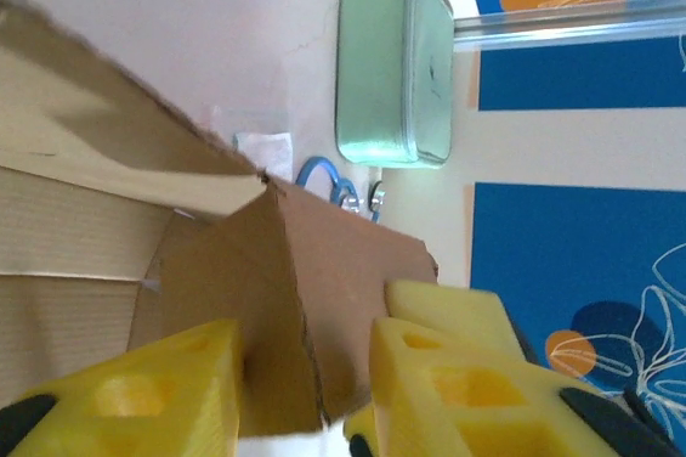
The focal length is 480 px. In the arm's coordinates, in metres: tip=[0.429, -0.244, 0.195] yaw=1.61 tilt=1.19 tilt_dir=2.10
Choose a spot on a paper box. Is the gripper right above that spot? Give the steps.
Paper box: pixel (56, 178)
Where the gripper would land: (291, 340)
Offset right in the picture ~ 0.074 m (measured in the arm's xy plane; from this camera angle, the point appears left of the landing spot)
Offset up in the picture ~ 0.030 m
Picture right, in the arm's axes = (cos(yaw), sin(yaw)) = (cos(1.61), sin(1.61)) = (-0.039, 0.999)
Picture up, in the arm's axes = (-sin(yaw), cos(yaw)) = (-0.999, -0.039)
Move = offset right * picture right + offset up * picture up = 0.074 * (-0.039, 0.999) + 0.030 * (-0.999, -0.039) = (-0.033, 0.073) m
Target = tip + move = (0.429, -0.244) + (-0.033, 0.073) = (0.396, -0.171) m
Length of the move = sqrt((-0.033)**2 + 0.073**2) = 0.080 m
Lined up (within 0.02 m)? 0.080 >= 0.02, so no
